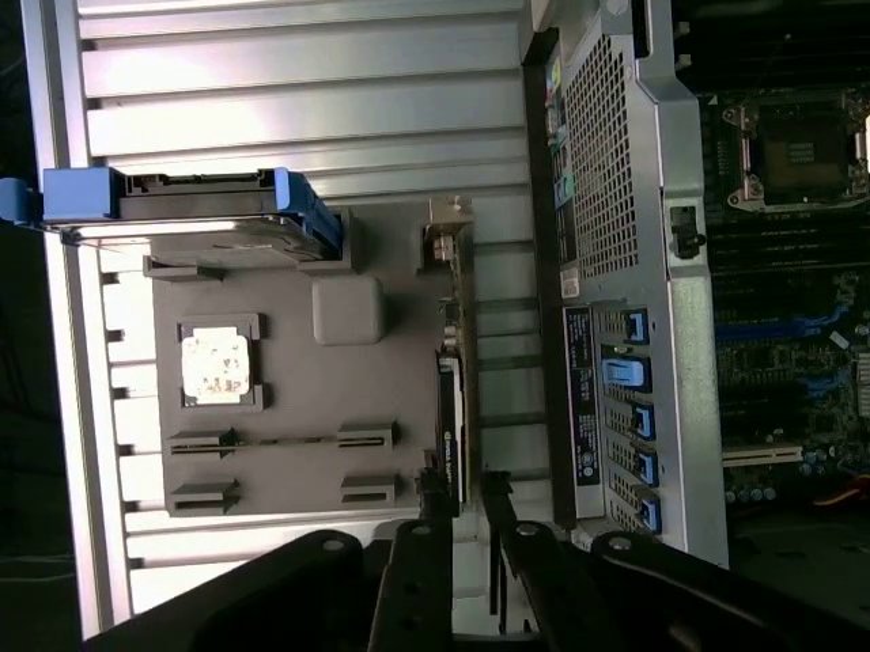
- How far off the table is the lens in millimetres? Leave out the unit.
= 369
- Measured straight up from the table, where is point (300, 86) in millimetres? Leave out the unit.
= 0
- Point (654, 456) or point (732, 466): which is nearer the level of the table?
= point (732, 466)
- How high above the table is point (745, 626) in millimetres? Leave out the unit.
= 293
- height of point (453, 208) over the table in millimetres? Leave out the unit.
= 125
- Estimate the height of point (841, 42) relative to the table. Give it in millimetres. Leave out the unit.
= 19
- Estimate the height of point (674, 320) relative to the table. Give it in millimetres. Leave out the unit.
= 168
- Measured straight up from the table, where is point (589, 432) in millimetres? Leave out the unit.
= 16
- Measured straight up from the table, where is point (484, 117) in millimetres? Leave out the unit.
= 0
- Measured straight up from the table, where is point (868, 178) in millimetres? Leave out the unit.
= 22
